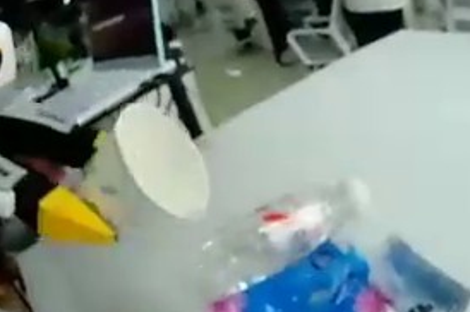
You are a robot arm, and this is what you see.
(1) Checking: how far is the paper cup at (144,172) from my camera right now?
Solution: The paper cup at (144,172) lies at roughly 18.8 cm from the camera.
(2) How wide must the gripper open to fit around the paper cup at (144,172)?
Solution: Side to side, the width of the paper cup at (144,172) is about 6.8 cm.
